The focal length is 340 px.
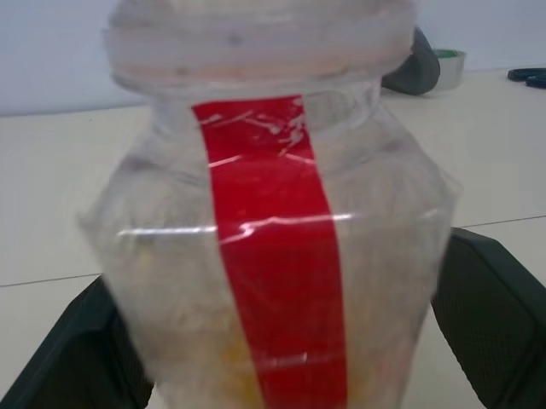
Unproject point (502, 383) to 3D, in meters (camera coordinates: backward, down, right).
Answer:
(-0.065, 0.035, 0.044)

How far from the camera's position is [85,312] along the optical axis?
6.6cm

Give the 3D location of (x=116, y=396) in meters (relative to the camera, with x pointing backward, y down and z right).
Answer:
(-0.066, 0.038, -0.031)

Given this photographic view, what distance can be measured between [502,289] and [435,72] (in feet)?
1.47

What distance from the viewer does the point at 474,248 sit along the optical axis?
0.07 meters

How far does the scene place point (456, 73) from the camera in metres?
0.53

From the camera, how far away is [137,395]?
71 mm

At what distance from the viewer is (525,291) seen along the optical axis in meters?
0.06

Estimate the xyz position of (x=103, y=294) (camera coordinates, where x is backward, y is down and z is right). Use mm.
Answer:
(-70, 19, -36)

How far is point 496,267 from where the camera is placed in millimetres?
68

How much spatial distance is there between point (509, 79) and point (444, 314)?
25.59 inches

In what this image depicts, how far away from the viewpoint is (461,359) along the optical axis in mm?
77

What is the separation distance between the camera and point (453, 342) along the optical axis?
0.08 m

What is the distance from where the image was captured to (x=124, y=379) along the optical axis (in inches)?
2.65
